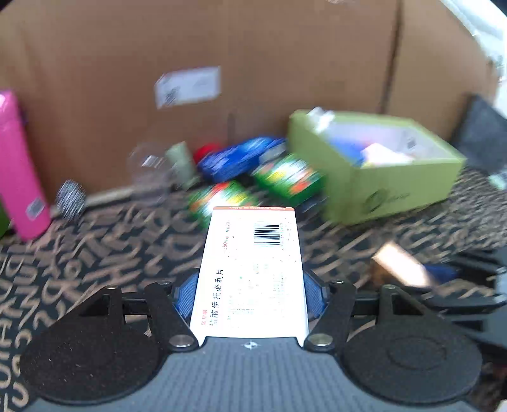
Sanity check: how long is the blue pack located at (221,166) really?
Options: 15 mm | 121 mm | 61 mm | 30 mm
121 mm

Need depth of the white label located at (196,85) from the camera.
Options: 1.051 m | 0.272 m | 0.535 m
0.272 m

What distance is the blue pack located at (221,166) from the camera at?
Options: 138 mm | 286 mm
286 mm

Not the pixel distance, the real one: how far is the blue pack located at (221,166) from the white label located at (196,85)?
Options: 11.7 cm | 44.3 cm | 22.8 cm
11.7 cm

